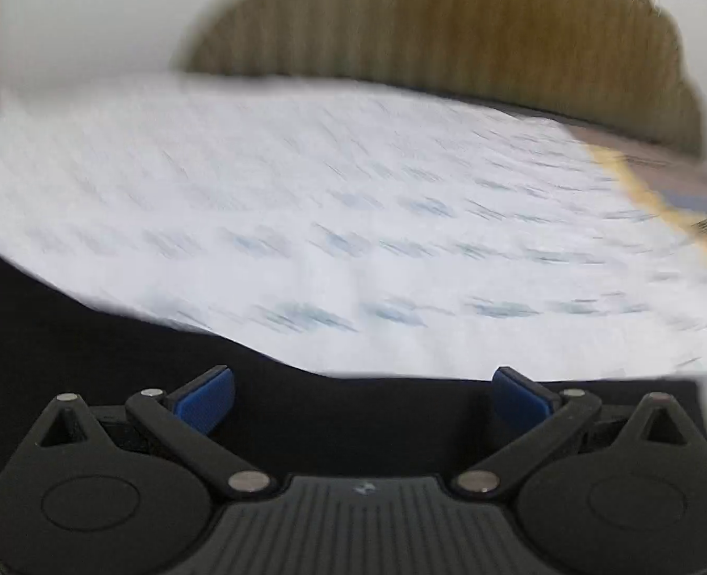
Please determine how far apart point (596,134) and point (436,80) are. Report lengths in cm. 53.3
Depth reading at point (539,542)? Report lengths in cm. 4.1
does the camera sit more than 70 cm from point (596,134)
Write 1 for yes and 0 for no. 1
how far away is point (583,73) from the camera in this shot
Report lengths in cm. 97.5
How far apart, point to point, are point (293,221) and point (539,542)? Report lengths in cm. 26.2
